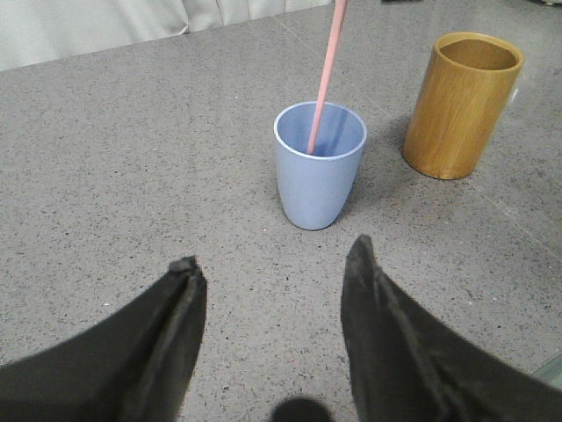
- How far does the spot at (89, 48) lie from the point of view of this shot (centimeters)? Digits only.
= 65.1
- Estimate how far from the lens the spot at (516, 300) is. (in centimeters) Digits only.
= 37.2
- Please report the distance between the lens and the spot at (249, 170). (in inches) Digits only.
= 18.9
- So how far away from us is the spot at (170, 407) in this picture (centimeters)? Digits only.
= 9.1
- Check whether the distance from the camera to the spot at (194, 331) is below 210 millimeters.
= Yes.
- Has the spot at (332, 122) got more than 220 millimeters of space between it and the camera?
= Yes.
